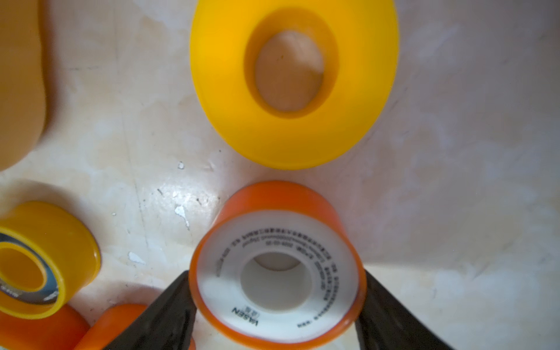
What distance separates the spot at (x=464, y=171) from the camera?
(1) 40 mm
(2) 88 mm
2
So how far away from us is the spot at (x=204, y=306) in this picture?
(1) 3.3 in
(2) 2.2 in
1
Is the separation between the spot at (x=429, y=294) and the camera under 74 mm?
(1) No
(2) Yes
1
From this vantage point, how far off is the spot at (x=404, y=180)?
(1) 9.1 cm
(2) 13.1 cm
1
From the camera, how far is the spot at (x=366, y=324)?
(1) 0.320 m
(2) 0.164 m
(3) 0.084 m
3
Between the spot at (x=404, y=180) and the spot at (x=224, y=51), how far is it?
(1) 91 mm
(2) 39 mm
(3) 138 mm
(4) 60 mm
1
